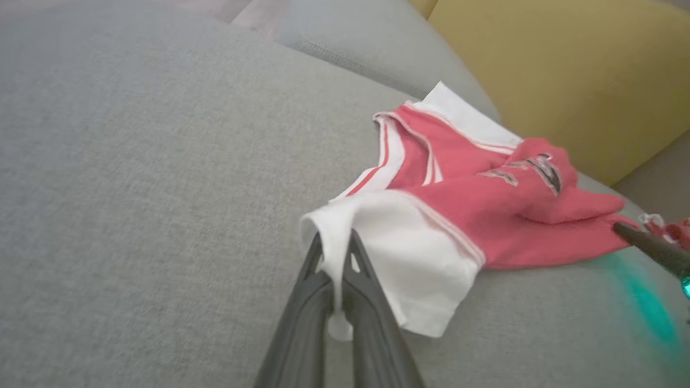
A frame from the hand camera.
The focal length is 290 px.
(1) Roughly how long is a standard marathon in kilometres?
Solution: About 42 kilometres
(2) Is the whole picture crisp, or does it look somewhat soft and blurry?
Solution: Somewhat soft and blurry
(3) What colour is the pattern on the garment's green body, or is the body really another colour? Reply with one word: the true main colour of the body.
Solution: Red
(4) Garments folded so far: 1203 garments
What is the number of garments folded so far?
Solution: 1203 garments
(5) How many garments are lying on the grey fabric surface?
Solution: There is one garment.
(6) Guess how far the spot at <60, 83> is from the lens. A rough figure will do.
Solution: 18 centimetres
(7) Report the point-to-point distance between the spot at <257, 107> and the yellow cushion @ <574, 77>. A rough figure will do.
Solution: 71 centimetres
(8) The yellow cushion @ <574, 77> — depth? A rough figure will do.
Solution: 62 centimetres
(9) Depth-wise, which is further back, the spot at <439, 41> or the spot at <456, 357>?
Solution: The spot at <439, 41>
